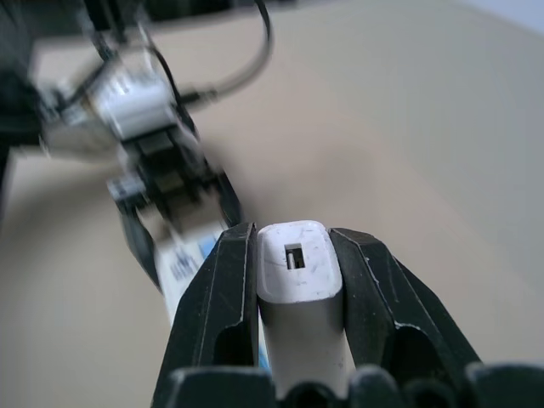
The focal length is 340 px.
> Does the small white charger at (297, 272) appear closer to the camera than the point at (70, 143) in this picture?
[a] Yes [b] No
[a] Yes
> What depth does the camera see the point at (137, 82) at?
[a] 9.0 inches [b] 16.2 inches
[a] 9.0 inches
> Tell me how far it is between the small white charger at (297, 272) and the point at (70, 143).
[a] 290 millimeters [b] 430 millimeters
[a] 290 millimeters
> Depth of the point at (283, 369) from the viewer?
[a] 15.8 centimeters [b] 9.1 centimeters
[b] 9.1 centimeters
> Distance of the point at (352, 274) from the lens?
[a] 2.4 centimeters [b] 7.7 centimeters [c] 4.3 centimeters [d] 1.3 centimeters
[b] 7.7 centimeters
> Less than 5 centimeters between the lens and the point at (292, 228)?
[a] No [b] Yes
[a] No
